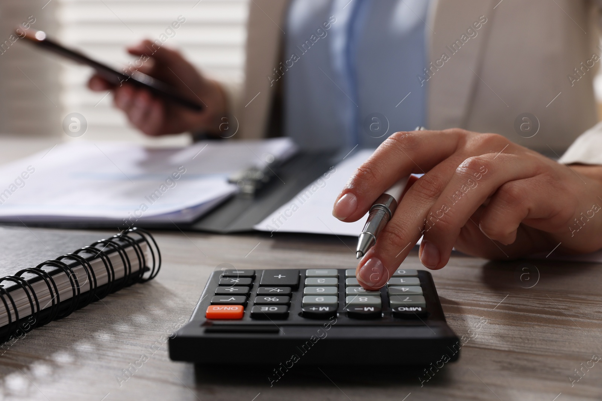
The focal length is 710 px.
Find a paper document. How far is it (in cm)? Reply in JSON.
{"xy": [318, 204], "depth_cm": 42.3}
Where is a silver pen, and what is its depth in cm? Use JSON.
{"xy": [380, 214], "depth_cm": 29.9}
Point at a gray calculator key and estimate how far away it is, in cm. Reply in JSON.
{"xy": [405, 291], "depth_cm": 27.9}
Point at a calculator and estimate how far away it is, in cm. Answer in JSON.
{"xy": [316, 319], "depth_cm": 26.2}
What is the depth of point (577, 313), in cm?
28.5
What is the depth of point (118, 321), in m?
0.29
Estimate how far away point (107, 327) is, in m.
0.28
